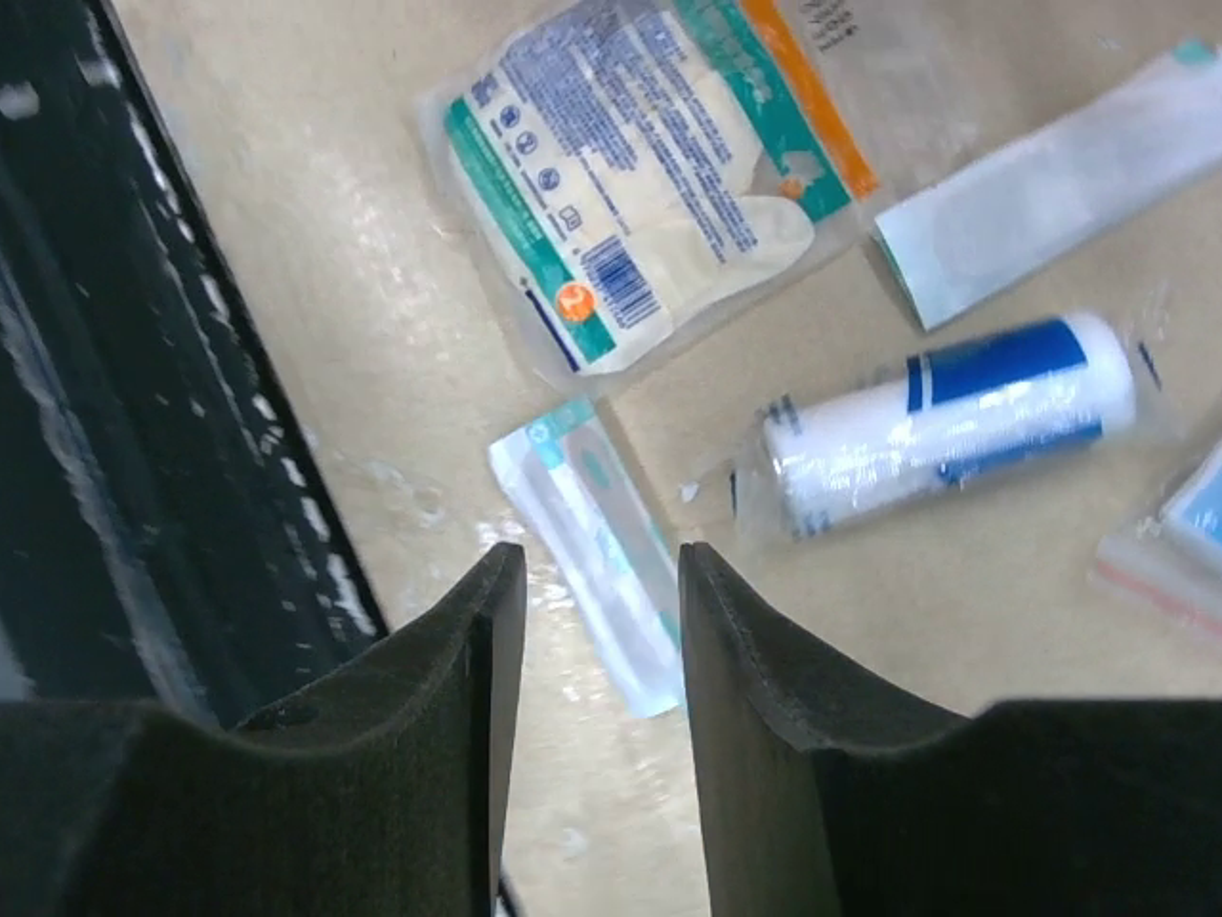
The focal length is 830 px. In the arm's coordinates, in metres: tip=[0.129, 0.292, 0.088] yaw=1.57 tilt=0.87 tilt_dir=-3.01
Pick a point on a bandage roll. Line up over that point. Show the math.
Bandage roll: at (1001, 400)
Going straight down, the gripper lands at: (650, 515)
Offset right in the picture: about 0.083 m
Offset up in the picture: about 0.029 m
Picture right, in the arm's axes = (cos(yaw), sin(yaw)) = (cos(1.57), sin(1.57)) = (0.001, 1.000)
Picture up, in the arm's axes = (-sin(yaw), cos(yaw)) = (-1.000, 0.001)
Move = offset right * picture right + offset up * picture up = 0.083 * (0.001, 1.000) + 0.029 * (-1.000, 0.001) = (-0.029, 0.083) m
Goal = tip + move = (0.129, 0.292) + (-0.029, 0.083) = (0.100, 0.375) m
Length of the move = sqrt((-0.029)^2 + 0.083^2) = 0.088 m
Lined up to begin with (within 0.02 m)? 0.088 >= 0.02, so no
